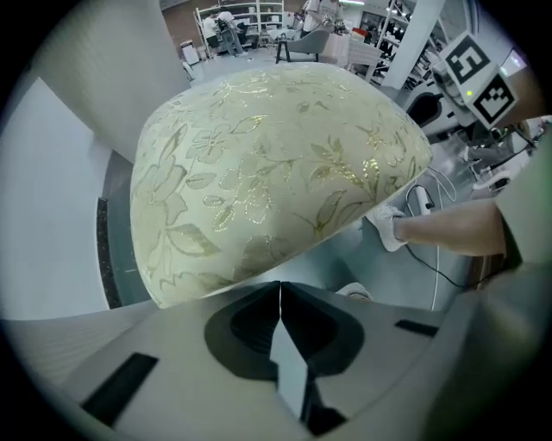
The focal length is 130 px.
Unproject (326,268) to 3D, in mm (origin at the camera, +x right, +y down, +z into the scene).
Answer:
(178, 182, 443)

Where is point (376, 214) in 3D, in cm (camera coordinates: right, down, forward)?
(41.3, -2.0, 46.8)

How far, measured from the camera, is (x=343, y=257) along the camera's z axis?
1.493 ft

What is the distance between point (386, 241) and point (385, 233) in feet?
0.12

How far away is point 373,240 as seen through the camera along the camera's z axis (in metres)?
0.48

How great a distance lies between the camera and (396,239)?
45.1cm

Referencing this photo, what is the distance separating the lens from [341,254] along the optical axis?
458mm

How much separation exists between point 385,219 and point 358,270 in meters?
0.24

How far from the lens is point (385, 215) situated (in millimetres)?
449

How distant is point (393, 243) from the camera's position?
1.486 ft

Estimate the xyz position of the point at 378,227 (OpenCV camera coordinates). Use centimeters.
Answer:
(43.1, 3.9, 47.7)

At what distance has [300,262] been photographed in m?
0.44

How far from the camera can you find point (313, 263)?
1.458ft

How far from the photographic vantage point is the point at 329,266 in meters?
0.45
